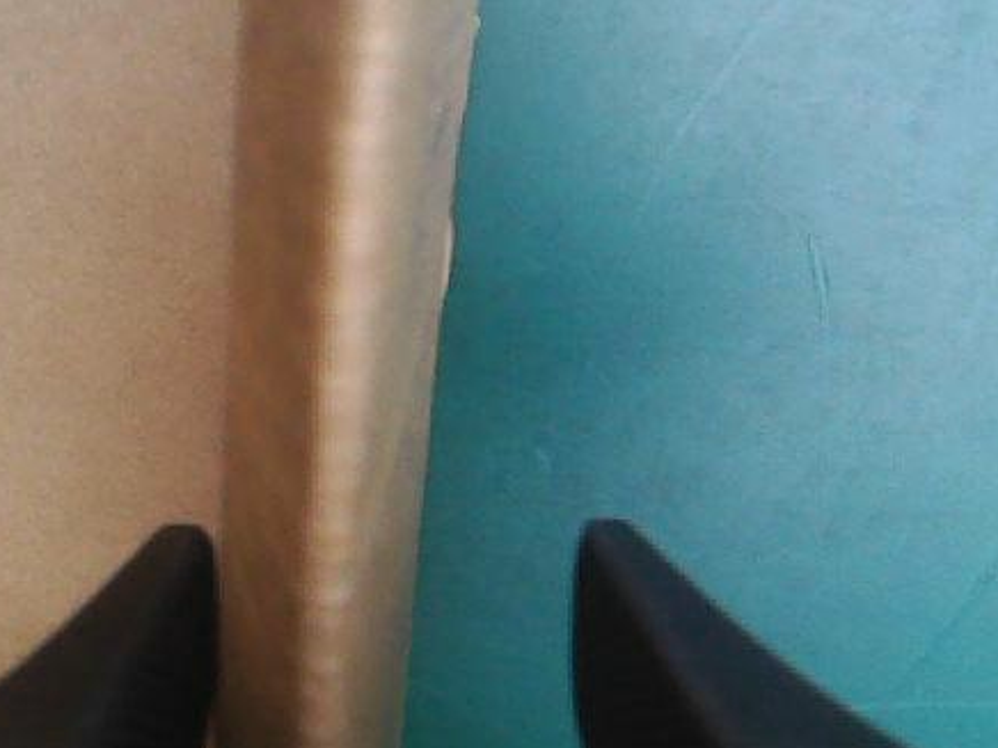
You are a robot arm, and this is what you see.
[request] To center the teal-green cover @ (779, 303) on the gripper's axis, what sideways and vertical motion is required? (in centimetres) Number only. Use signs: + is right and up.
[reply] 5.5, 1.8
